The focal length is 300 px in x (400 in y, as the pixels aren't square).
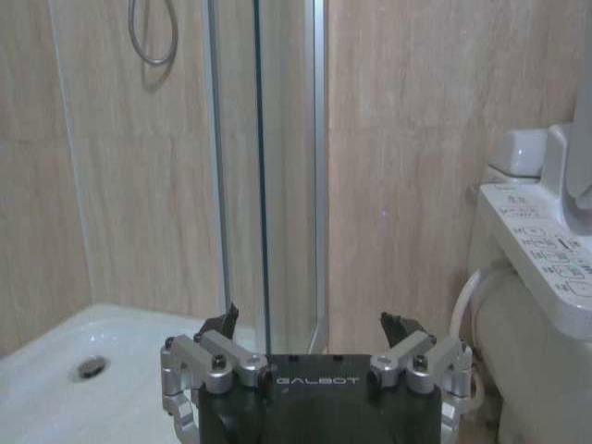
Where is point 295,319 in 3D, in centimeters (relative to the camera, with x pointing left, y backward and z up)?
(0.9, -60.3, -13.8)

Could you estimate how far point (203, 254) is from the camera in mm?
838

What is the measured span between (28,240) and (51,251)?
103 mm

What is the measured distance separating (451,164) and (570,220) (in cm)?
29.2

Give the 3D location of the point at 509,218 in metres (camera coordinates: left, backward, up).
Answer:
(-0.282, -0.401, 0.009)

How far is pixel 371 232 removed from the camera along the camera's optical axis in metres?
0.74

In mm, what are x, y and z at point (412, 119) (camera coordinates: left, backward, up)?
(-249, -663, 180)

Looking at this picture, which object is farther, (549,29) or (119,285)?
(119,285)

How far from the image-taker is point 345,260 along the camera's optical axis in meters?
0.77

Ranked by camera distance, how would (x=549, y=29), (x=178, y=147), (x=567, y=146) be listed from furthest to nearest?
(x=178, y=147)
(x=549, y=29)
(x=567, y=146)

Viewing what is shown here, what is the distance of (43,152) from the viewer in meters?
0.93

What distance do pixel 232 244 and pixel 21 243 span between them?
1.11 metres

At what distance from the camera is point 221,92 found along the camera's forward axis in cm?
29.4

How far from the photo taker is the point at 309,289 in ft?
2.21

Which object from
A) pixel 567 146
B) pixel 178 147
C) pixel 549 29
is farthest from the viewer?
pixel 178 147

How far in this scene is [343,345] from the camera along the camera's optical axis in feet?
2.65

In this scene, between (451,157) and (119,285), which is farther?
(119,285)

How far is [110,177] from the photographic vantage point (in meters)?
0.88

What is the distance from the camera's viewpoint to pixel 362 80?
0.66 m

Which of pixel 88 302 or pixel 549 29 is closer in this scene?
pixel 549 29

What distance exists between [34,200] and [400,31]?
3.820 feet

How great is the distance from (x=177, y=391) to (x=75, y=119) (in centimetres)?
100.4

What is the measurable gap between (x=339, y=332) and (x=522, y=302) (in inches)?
17.51
